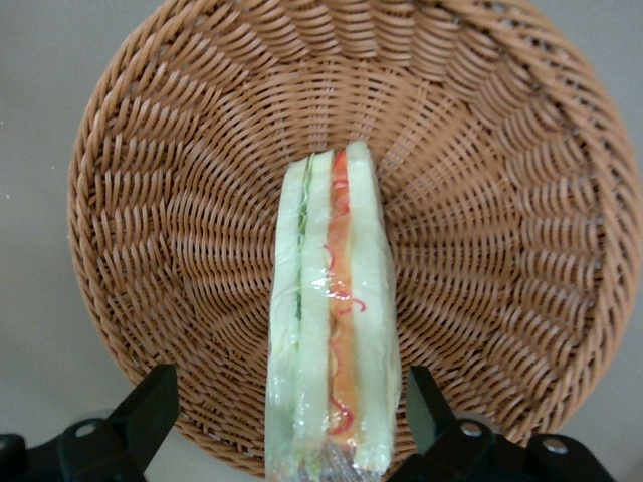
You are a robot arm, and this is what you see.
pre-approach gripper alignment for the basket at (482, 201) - 0.10 m to the right / 0.07 m up.
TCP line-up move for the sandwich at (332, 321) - 0.02 m to the right / 0.02 m up.
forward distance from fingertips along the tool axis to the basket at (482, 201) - 0.06 m.
